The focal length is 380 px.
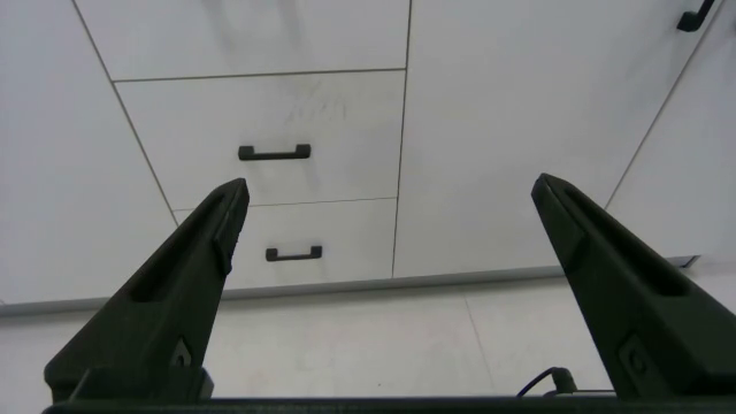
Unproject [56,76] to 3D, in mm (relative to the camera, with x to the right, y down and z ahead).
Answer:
(-381, -167, 463)

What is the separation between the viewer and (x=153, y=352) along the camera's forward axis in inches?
2.81

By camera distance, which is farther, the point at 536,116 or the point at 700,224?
the point at 700,224

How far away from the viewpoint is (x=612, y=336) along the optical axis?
9.1 cm

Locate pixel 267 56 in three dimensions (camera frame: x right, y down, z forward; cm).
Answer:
(-12.2, -19.2, 46.7)

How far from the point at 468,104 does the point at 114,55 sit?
459mm

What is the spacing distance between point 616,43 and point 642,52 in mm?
44

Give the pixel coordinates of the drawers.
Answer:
(274, 127)

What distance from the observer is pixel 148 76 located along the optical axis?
0.471 meters

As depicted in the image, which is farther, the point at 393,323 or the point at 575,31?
the point at 393,323

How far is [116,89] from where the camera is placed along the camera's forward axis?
47.8cm

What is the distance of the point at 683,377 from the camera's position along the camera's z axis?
7.0 cm

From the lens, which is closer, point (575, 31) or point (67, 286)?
point (575, 31)

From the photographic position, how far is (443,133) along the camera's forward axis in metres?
0.562

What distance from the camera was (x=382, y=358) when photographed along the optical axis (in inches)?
29.76

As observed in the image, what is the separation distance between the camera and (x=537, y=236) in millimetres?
731

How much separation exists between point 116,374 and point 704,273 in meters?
1.209

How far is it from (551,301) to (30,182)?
0.992 m
